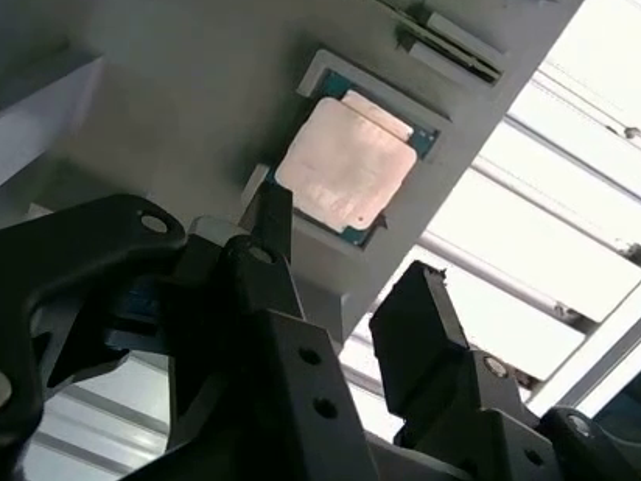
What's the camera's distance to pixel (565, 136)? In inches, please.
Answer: approximately 9.9 inches
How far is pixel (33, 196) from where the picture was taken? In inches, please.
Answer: approximately 10.0 inches
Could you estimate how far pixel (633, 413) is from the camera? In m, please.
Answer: approximately 1.339 meters
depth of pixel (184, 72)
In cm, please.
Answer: approximately 23.3 centimeters
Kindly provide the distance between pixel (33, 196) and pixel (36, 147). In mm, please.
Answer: approximately 63 millimeters
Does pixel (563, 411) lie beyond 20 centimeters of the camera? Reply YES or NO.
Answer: NO
